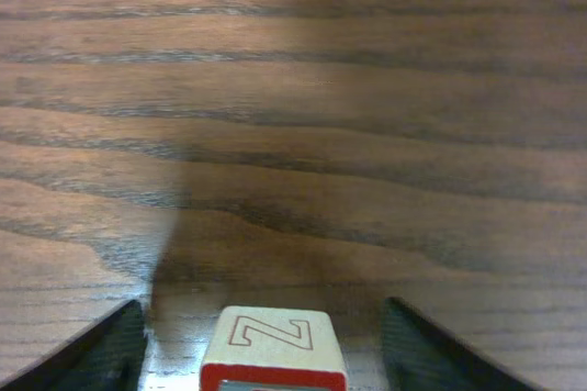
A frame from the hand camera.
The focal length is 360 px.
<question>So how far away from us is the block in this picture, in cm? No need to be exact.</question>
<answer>7 centimetres.</answer>
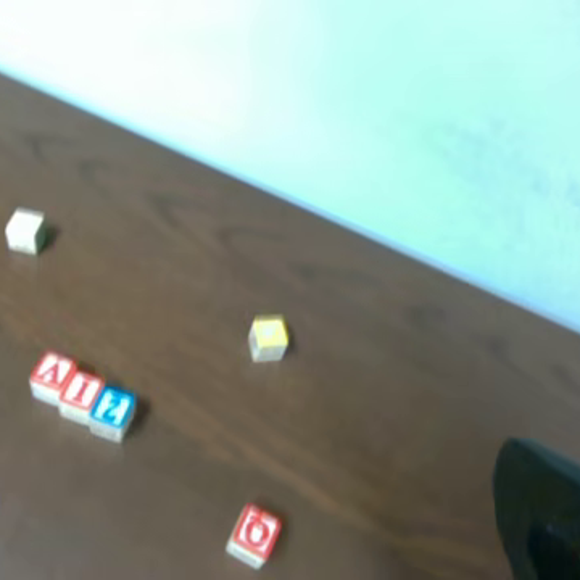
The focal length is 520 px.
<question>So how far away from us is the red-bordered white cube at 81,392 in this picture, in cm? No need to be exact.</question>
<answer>44 centimetres.</answer>
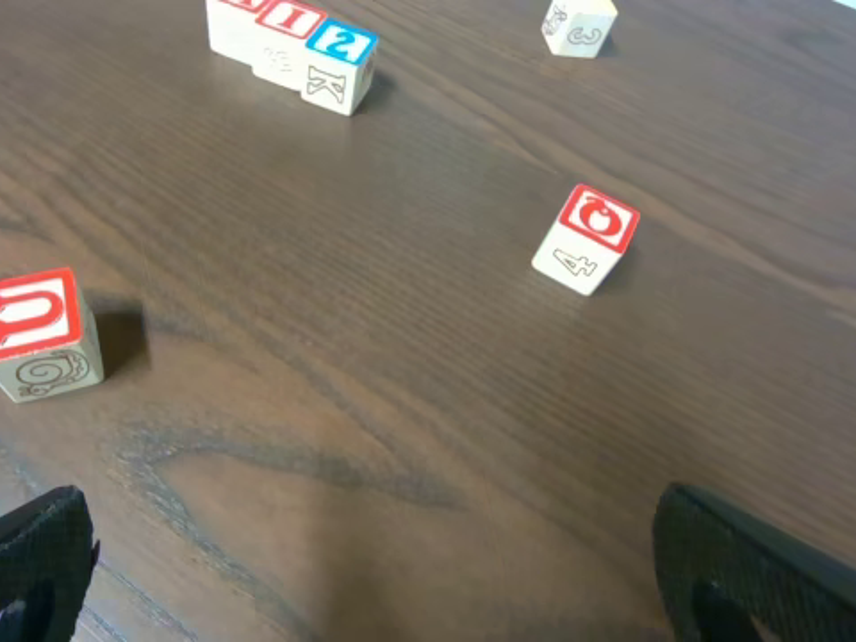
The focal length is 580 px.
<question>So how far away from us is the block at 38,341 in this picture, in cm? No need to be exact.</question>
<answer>18 centimetres.</answer>
